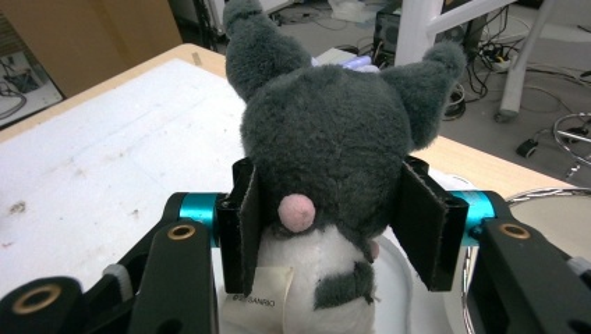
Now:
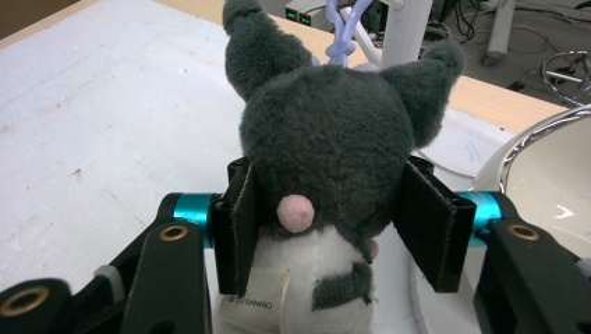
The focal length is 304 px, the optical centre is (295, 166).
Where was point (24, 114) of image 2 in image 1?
[94, 161]
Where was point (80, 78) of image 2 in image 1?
[139, 132]
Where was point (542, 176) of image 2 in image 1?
hidden
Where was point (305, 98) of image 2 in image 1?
moved
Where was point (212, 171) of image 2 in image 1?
hidden
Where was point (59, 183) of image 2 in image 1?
[120, 220]
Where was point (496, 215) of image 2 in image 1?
on the gripper
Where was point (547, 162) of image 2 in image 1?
hidden
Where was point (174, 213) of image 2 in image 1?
on the gripper
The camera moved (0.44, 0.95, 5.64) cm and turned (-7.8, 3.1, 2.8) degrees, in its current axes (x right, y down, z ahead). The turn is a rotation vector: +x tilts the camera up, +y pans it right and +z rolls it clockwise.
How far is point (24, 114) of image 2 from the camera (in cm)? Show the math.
Match in image 1: (94, 161)
Lens distortion: small
With the camera's turn undone = (94, 161) rotated by (7.8, -3.1, -2.8) degrees = (66, 129)
Shift in x = 66 - 24 = 42 px
Pixels from centre = 66 - 295 = -229 px
Depth = (focal length × move right - pixels from centre × move ahead) / shift = (304 × 0.44 - (-229) × 5.64) / 42 = (133.76 - (-1291.56)) / 42 = 1425.32 / 42 = 33.9 cm
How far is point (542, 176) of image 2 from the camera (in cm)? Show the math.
Match in image 1: hidden, so can't triangulate
Estimated depth ≈ 16.4 cm
